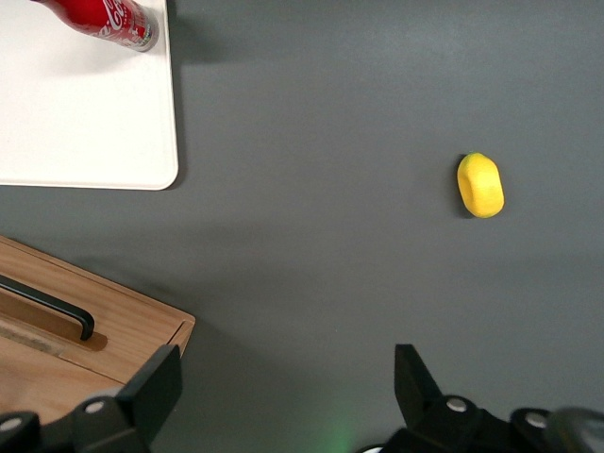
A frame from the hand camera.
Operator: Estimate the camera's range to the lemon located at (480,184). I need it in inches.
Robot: Approx. 17.4 inches.
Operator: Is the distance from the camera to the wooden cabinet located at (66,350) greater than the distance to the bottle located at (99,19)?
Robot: Yes.
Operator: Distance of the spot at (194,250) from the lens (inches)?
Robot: Approx. 21.0 inches.
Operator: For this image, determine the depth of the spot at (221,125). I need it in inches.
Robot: Approx. 18.9 inches.
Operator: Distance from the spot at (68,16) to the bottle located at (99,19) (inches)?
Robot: Approx. 1.1 inches.
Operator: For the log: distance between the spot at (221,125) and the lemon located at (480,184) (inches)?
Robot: Approx. 13.3 inches.
